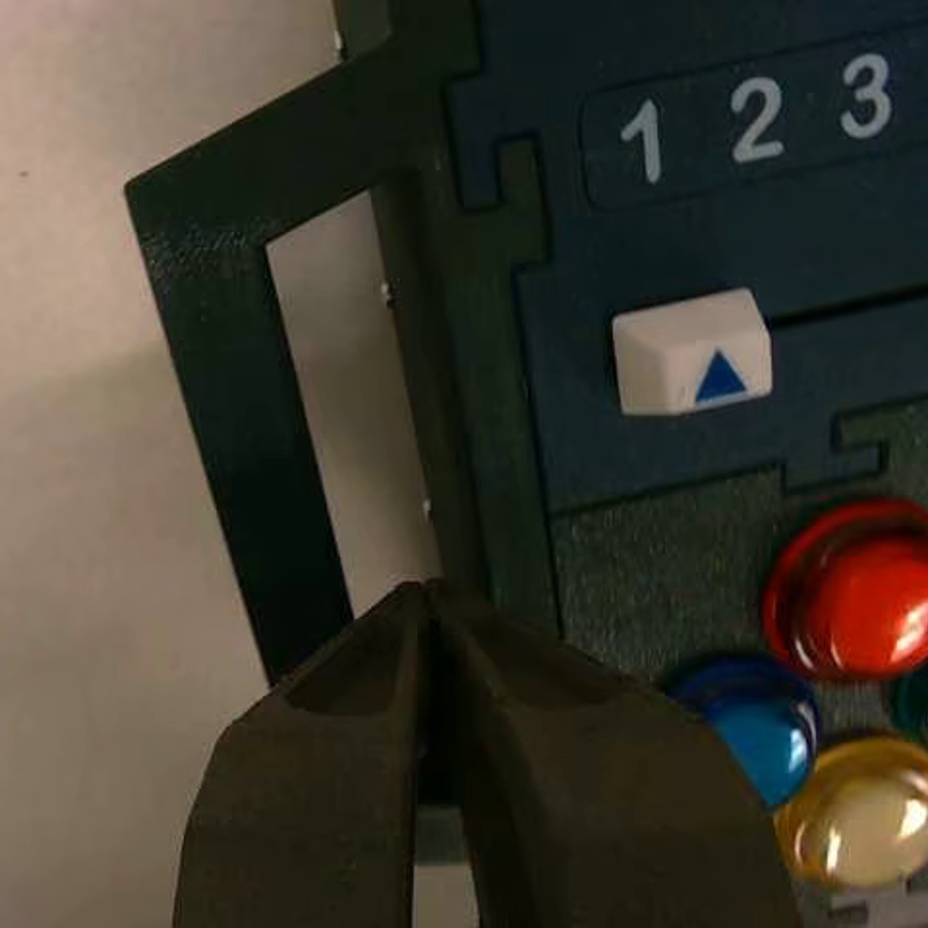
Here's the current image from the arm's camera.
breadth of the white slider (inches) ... 0.8
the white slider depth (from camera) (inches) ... 4.2
